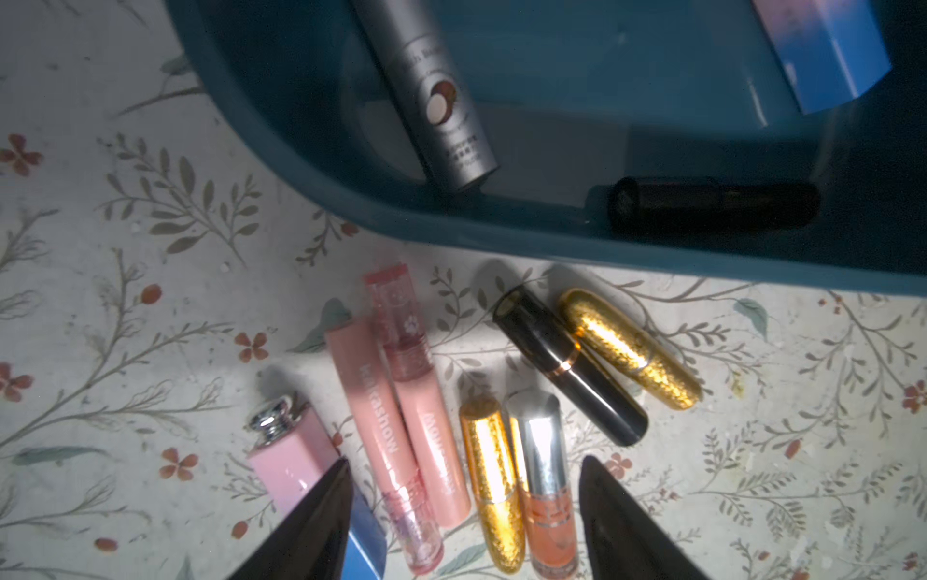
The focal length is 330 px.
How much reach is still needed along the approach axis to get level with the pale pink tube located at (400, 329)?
Around 38 millimetres forward.
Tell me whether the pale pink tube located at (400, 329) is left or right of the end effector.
Should be left.
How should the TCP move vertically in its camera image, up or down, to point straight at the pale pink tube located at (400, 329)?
Direction: up.
